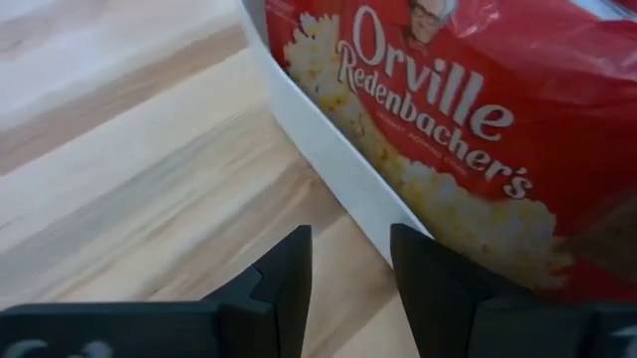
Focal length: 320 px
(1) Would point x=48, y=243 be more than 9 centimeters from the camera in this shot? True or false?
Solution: true
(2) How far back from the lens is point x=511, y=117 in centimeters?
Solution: approx. 6.9 centimeters
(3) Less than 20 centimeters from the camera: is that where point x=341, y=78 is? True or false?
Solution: true
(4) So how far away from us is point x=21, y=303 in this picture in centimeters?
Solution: approx. 15.9 centimeters
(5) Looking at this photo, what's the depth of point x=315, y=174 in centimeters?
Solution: approx. 20.0 centimeters
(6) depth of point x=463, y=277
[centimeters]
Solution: approx. 6.7 centimeters
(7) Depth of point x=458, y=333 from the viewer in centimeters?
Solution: approx. 6.4 centimeters
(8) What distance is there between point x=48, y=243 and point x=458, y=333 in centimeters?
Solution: approx. 20.3 centimeters
